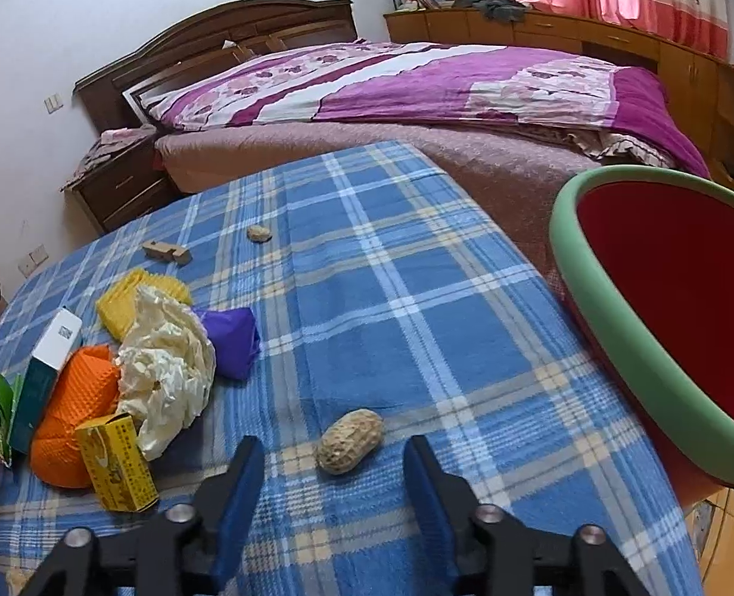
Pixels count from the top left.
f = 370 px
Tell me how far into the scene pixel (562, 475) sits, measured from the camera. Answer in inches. 4.4 in
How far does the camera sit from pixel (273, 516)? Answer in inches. 4.6 in
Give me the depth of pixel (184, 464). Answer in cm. 13.8 cm
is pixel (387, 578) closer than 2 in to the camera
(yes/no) No
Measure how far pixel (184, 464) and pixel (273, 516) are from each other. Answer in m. 0.052 m
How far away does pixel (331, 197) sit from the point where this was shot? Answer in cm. 30.0 cm
